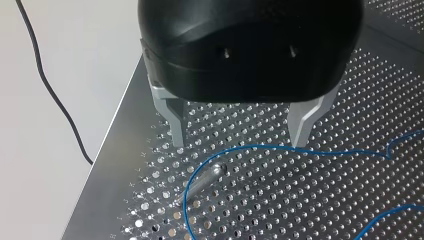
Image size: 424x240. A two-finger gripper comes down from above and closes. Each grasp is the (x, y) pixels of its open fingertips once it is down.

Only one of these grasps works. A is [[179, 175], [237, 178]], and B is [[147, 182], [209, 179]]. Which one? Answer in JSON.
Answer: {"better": "A", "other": "finger_hits_object"}

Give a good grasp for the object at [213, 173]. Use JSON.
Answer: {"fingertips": [[192, 165], [221, 191]]}

